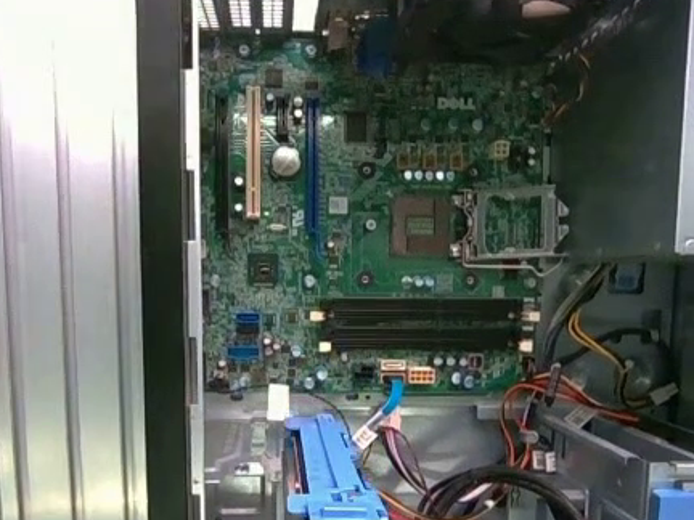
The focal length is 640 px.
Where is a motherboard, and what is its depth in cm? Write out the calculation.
Location: (383, 228)
Edges: (383, 81), (383, 382)
Span in the image = 382 − 81 = 301 px
Real span ≈ 20.6 cm
Distance = focal length × real span / span in the image = 640 × 20.6 / 301 = 43.8 cm
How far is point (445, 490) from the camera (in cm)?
42.6
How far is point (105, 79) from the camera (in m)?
0.441
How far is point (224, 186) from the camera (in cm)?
43.0
